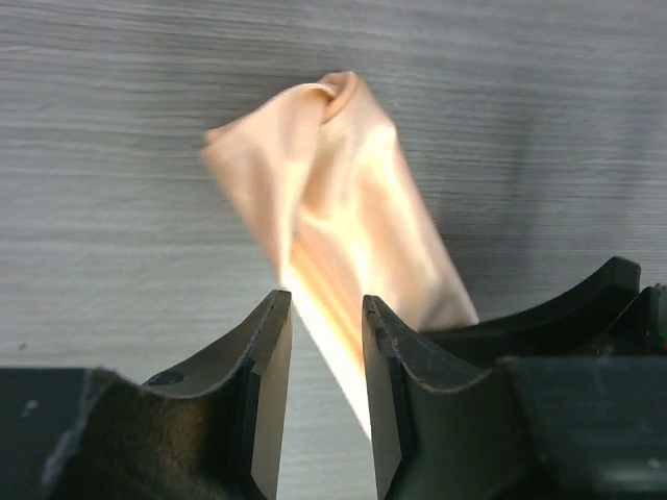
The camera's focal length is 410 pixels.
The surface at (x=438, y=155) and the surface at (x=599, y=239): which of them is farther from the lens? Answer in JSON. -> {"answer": "surface at (x=599, y=239)"}
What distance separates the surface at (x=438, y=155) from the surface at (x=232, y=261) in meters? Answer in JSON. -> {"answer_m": 0.118}
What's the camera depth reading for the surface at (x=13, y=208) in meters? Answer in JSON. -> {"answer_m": 0.185}
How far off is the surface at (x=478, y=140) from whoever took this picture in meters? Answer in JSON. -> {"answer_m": 0.208}
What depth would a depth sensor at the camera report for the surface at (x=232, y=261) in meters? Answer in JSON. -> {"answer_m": 0.211}
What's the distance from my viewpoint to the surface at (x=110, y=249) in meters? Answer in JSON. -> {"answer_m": 0.199}
